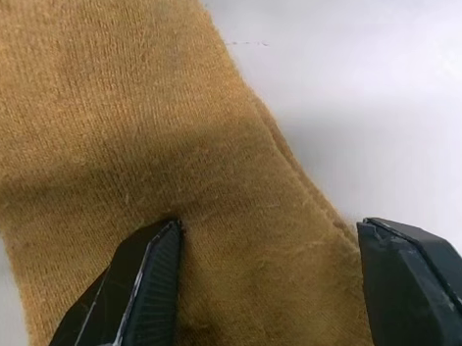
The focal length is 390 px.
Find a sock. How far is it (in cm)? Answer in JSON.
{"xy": [102, 117], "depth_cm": 9.7}
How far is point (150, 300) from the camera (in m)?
0.073
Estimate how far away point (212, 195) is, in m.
0.101
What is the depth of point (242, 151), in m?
0.105
